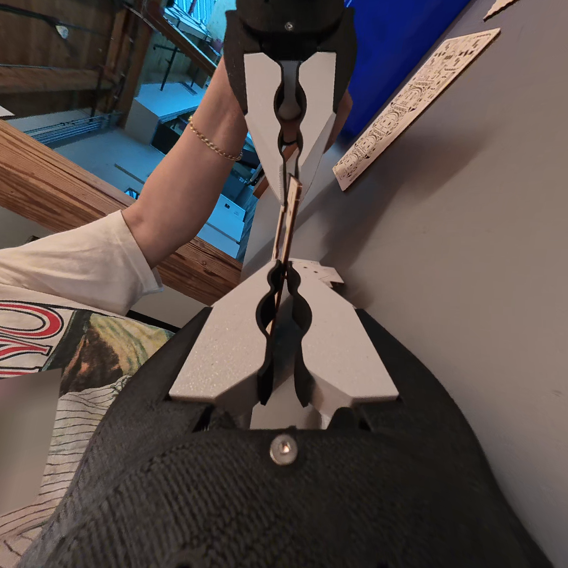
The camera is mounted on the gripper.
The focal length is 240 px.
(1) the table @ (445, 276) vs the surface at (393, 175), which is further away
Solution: surface at (393, 175)
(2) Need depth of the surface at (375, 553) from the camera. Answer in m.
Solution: 0.038
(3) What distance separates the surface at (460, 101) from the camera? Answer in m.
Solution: 0.190
